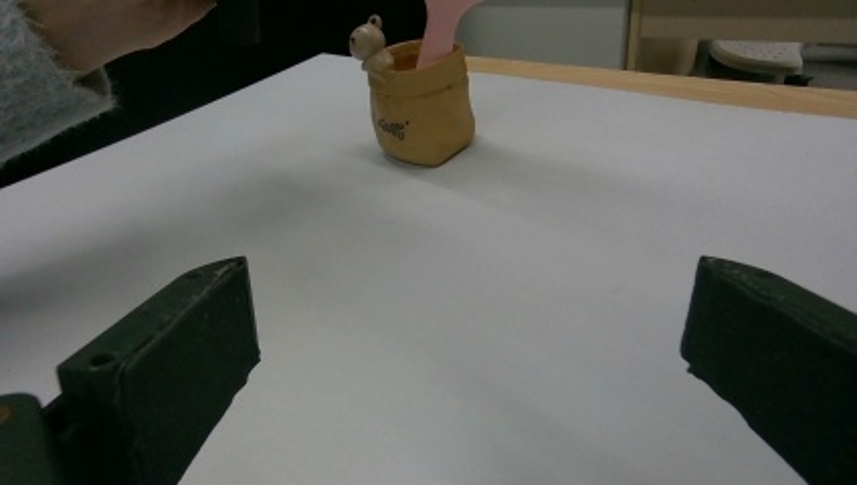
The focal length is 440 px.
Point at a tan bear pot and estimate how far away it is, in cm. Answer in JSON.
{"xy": [423, 122], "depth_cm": 32.3}
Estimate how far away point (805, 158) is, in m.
0.267
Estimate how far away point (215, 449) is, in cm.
18.9
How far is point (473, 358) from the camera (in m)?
0.201
